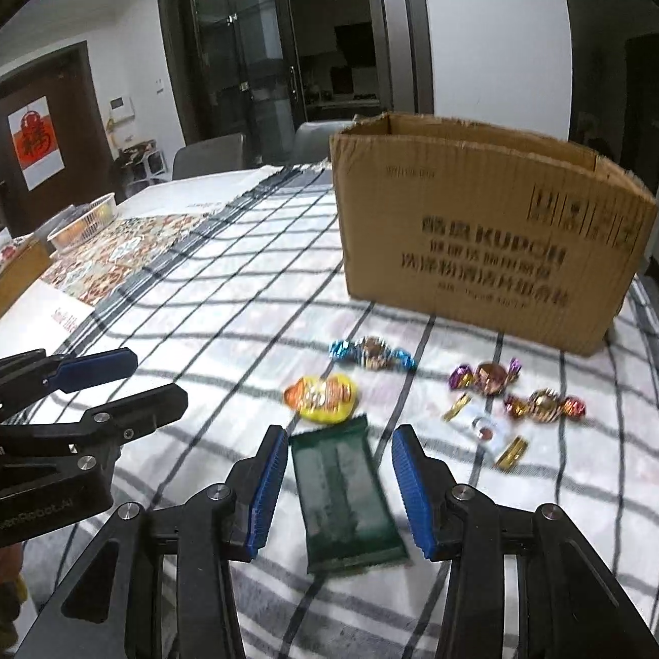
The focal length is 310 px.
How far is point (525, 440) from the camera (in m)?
0.172
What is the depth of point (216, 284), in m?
0.340
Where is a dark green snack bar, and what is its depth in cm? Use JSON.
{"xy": [347, 499], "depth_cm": 16.0}
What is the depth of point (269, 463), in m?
0.093
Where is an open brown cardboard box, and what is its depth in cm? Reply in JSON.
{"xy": [487, 238], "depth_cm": 18.5}
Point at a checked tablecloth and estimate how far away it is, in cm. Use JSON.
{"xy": [214, 324], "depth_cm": 28.9}
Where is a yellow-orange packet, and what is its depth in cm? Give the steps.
Position in the image: (322, 398)
Edge pixels: (283, 402), (359, 397)
Span in pixels = sqrt((359 - 283)^2 + (402 - 397)^2) = 76 px
Real span ≈ 5.0 cm
Depth = focal length * real span / span in pixels = 310 * 5.0 / 76 = 20.4 cm
